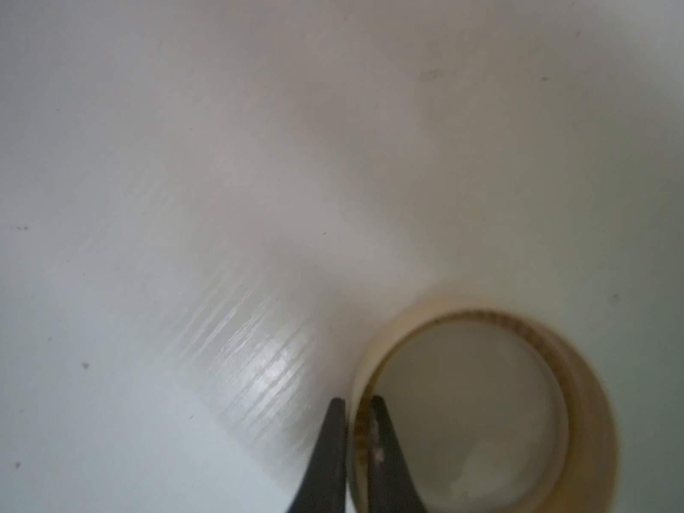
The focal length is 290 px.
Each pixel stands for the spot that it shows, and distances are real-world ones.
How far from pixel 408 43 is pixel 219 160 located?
7.8 cm

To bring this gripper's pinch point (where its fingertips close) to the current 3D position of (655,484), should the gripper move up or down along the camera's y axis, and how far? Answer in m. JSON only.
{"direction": "down", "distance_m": 0.025}

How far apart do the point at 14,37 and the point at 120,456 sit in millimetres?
146

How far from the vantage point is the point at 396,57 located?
10.0 cm

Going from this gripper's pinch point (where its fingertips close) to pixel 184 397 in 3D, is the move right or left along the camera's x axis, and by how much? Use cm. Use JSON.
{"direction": "left", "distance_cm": 6.0}

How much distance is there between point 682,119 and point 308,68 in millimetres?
132

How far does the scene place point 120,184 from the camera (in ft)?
0.346

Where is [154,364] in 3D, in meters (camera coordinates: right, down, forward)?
(-0.067, 0.036, 0.106)

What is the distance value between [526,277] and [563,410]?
4.5cm

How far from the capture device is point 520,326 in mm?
97

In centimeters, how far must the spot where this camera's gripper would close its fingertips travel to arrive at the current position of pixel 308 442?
2.3

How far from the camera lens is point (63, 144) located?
0.351 ft

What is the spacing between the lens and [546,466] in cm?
9.9

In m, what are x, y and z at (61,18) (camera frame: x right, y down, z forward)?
(-0.102, -0.081, 0.107)

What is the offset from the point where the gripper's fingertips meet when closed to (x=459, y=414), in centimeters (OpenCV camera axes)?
(3.7, 0.3, 0.4)

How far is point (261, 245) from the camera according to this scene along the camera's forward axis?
10.3 centimetres

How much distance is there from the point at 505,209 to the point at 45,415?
0.177m

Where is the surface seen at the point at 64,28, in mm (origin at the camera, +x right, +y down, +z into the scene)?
(-101, -77, 107)

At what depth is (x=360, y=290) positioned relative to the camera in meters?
0.102

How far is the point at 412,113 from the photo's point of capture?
0.100 meters

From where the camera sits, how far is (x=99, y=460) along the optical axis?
0.350 ft
